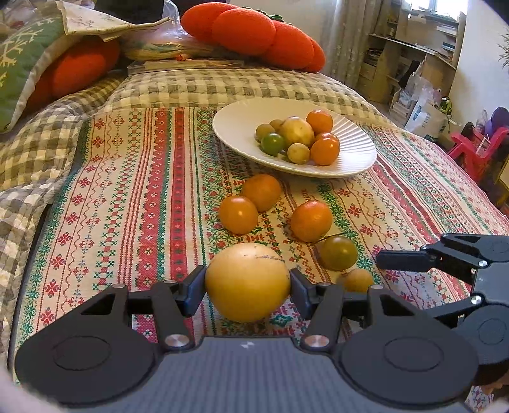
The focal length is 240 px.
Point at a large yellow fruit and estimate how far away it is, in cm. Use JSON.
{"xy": [246, 278], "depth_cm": 12.3}
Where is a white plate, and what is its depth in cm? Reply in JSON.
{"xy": [235, 124], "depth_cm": 30.2}
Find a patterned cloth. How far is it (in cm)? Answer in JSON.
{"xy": [133, 217], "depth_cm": 22.0}
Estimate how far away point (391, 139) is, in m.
0.411
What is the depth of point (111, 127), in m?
0.292
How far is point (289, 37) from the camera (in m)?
0.390
